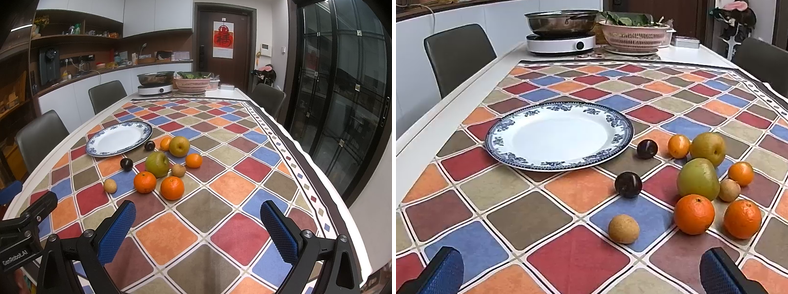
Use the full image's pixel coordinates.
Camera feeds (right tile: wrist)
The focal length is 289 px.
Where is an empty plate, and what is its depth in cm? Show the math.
Pixel: (559, 136)
Edges: (484, 141), (633, 132)
Apparent span = √((633 − 484)² + (141 − 132)²) = 149 px
Physical span ≈ 21.7 cm
Depth = focal length × physical span / apparent span = 289 × 21.7 / 149 = 42.1 cm
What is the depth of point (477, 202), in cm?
31.3
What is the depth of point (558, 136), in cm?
42.7
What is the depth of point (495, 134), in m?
0.424
